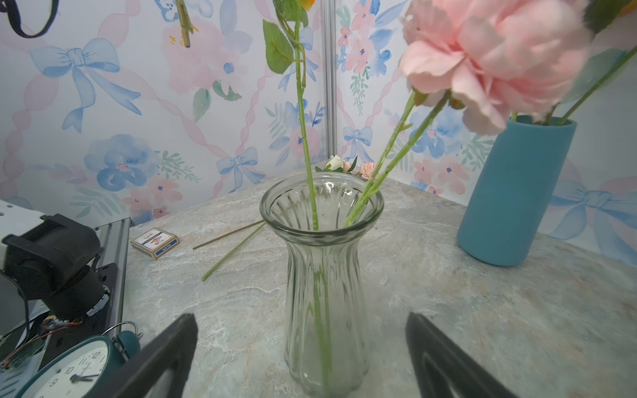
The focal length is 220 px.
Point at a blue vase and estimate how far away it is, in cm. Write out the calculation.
Pixel: (512, 195)
Edge pixels: (485, 262), (539, 125)
Span in pixels = sqrt((539 - 485)^2 + (262 - 125)^2) = 147 px
Actual span: about 20.8 cm
Depth = focal length * actual span / span in pixels = 220 * 20.8 / 147 = 31.1 cm
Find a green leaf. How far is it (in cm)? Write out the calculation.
Pixel: (279, 57)
Edge pixels: (265, 47), (291, 45)
Span in pixels = sqrt((291 - 265)^2 + (47 - 45)^2) = 26 px
Actual span: about 2.2 cm
Depth = focal length * actual span / span in pixels = 220 * 2.2 / 26 = 18.6 cm
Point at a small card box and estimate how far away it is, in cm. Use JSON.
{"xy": [158, 241], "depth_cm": 49.5}
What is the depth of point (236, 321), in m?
0.335
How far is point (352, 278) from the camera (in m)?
0.194
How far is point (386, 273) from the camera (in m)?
0.386
